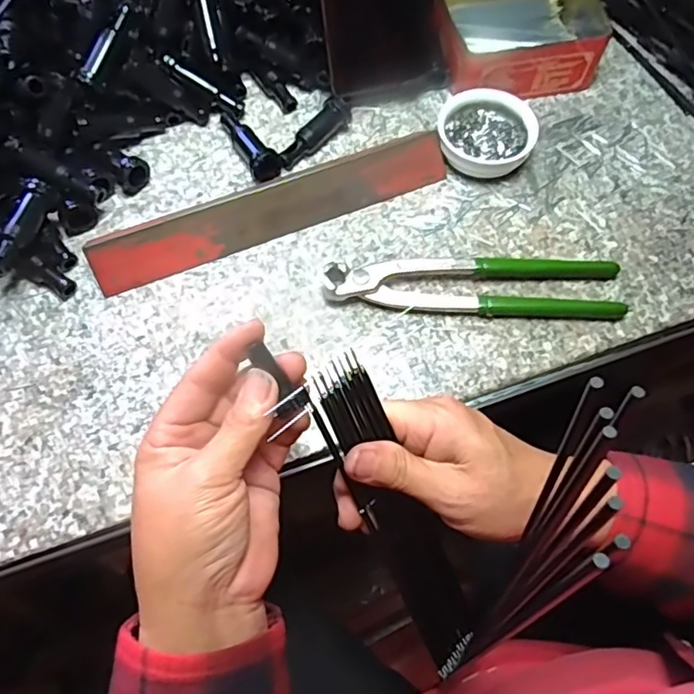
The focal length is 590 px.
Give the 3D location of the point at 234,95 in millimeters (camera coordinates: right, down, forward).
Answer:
(-89, -201, 471)

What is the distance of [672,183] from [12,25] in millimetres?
483

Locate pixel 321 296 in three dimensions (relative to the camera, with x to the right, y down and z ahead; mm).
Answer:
(-18, -34, 403)

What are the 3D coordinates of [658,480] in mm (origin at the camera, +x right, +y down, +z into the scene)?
(160, 68, 304)

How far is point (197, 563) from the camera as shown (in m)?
0.243

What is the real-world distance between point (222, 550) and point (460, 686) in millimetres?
244

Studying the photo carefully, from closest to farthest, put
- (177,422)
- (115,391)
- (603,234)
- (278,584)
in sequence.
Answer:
1. (177,422)
2. (115,391)
3. (603,234)
4. (278,584)

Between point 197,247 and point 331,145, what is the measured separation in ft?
0.449

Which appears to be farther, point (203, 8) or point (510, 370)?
point (203, 8)

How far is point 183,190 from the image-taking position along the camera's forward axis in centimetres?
44.0

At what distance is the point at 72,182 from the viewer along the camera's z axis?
15.80 inches

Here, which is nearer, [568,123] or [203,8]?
[203,8]

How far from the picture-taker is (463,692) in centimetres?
38.1

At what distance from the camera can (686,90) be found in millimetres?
488

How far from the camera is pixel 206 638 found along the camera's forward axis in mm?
249

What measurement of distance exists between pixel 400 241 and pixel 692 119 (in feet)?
0.878

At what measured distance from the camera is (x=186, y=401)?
0.280m

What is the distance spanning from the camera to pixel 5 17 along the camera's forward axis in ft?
1.290

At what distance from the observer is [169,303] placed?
0.400m

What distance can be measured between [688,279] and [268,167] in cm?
30.8

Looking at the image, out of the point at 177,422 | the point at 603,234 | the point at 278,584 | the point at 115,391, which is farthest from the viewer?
the point at 278,584

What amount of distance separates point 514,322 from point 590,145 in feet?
0.580

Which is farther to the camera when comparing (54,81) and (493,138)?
(493,138)
